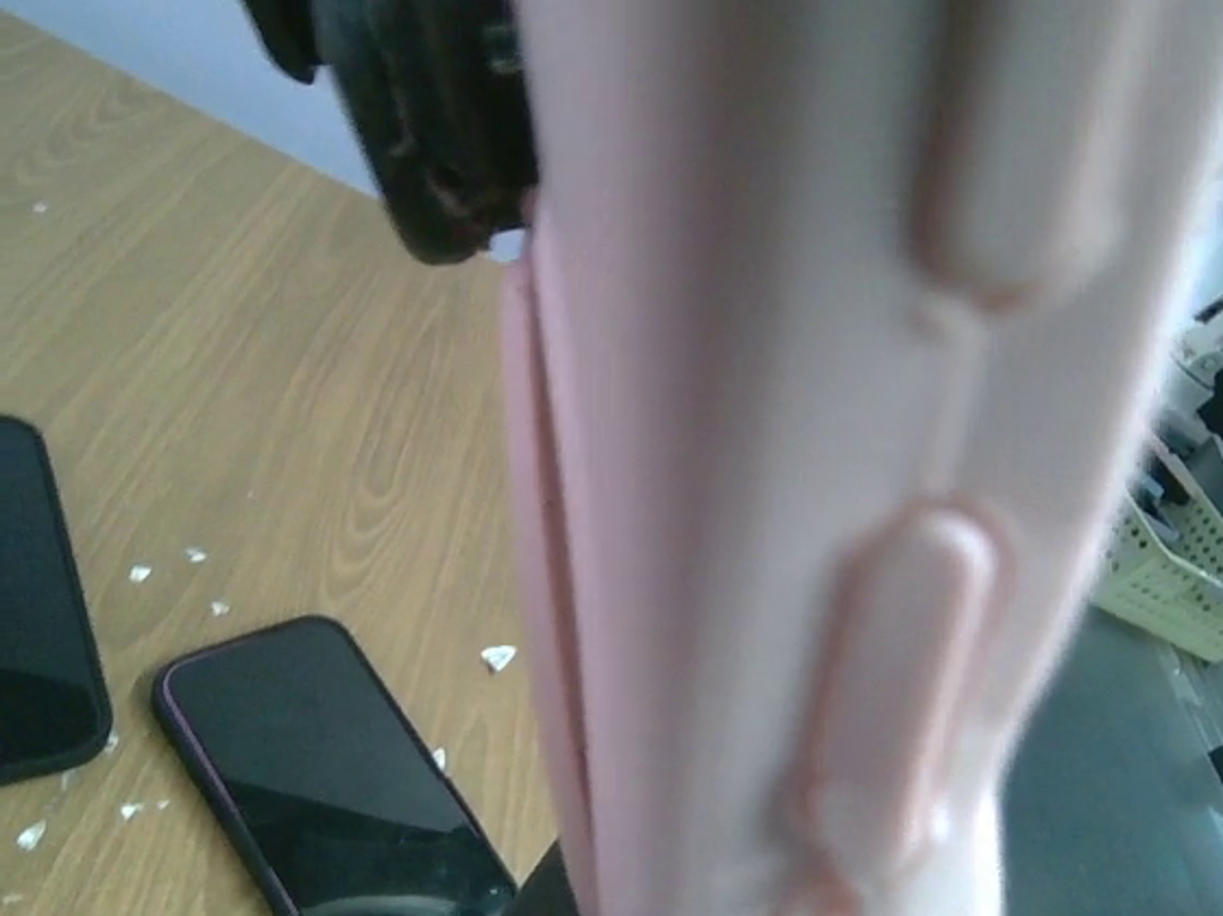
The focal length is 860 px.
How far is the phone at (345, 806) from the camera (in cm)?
29.3
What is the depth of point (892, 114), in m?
0.040
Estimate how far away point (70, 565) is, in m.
0.309
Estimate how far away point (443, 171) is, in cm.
4.7
